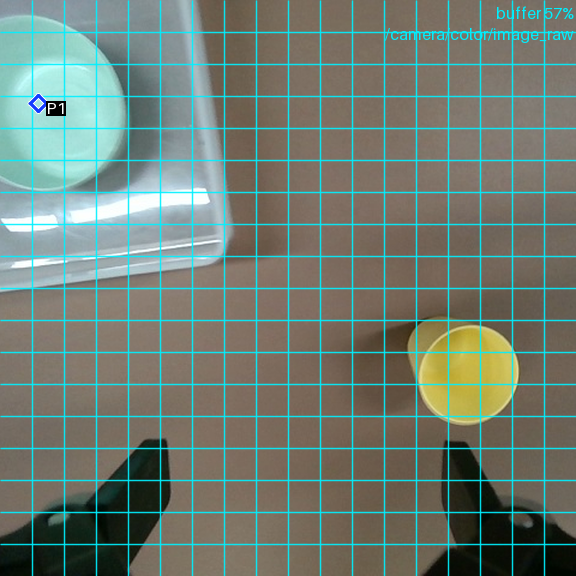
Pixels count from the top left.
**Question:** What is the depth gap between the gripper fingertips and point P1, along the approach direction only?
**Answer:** 22.6 centimetres

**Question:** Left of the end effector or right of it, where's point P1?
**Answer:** Left

